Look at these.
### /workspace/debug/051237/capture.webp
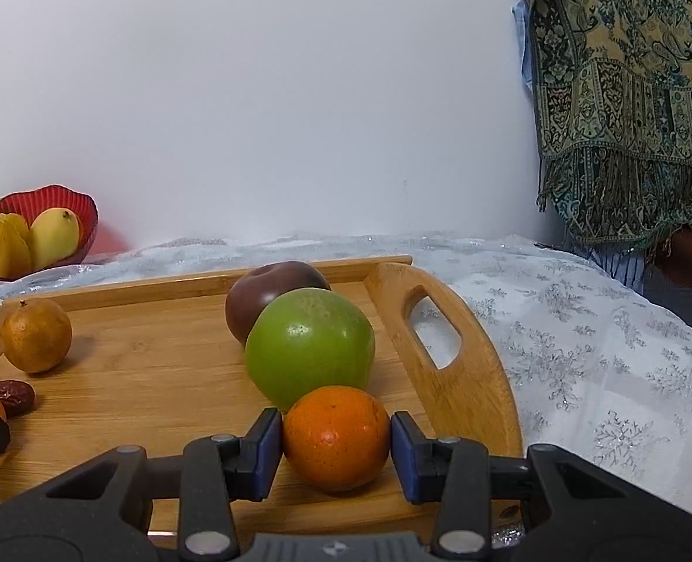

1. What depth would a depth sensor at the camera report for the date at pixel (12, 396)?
19cm
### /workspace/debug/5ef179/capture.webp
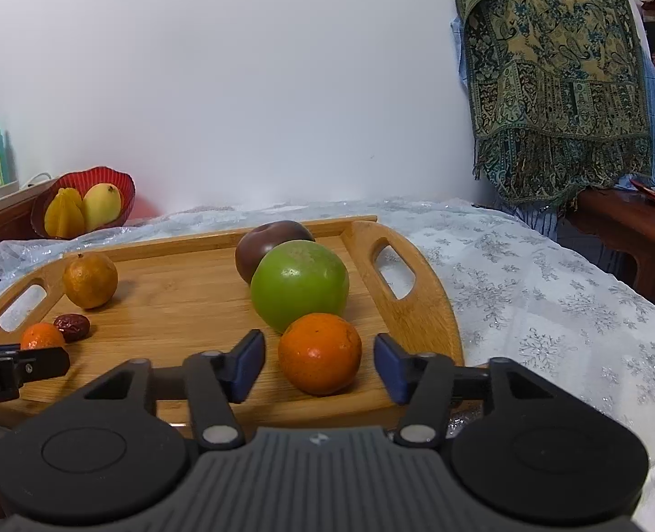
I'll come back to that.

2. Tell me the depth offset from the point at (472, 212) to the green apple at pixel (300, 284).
-31cm
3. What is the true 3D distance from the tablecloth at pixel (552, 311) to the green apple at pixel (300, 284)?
20cm
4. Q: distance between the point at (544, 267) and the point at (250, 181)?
56cm
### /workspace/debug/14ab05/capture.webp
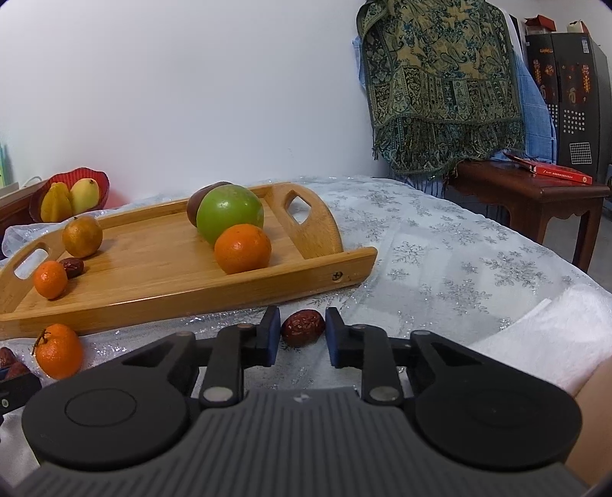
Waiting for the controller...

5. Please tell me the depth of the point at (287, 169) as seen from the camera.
74cm
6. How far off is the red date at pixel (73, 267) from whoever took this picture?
22cm
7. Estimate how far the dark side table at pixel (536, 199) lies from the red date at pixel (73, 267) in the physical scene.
69cm
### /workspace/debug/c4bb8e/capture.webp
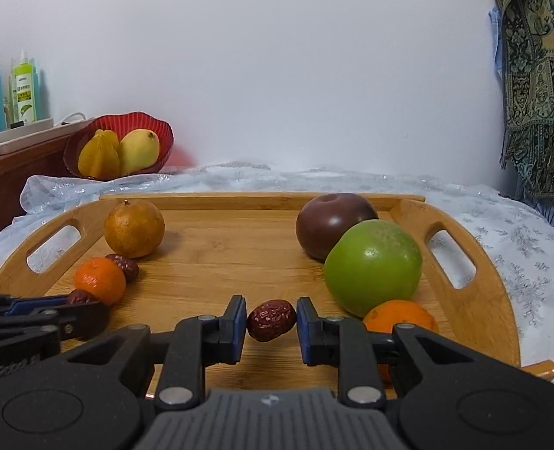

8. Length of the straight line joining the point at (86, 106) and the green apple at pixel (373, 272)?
80cm
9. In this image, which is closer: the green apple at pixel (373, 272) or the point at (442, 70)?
The green apple at pixel (373, 272)
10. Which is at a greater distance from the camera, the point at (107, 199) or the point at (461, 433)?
The point at (107, 199)
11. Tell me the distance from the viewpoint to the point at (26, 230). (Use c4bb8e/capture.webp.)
33cm
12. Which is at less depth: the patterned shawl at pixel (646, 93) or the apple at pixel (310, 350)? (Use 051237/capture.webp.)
The apple
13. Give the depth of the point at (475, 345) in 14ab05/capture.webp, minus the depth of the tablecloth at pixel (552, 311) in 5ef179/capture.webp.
-9cm
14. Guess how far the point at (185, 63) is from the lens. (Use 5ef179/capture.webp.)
55cm
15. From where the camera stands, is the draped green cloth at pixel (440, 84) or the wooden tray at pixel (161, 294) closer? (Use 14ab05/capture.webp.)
The wooden tray
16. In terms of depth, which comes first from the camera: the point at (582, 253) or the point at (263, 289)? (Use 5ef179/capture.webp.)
The point at (263, 289)
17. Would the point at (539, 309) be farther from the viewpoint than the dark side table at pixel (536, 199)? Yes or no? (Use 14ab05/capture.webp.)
No
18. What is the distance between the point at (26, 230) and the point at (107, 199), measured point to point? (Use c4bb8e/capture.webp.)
14cm
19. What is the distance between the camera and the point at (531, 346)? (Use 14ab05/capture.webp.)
12cm
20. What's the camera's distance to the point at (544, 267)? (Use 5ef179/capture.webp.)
29cm
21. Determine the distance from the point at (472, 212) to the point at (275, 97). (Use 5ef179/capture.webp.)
43cm
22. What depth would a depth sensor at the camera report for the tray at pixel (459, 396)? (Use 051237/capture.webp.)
19cm
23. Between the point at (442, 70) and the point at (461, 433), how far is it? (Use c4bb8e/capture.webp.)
69cm
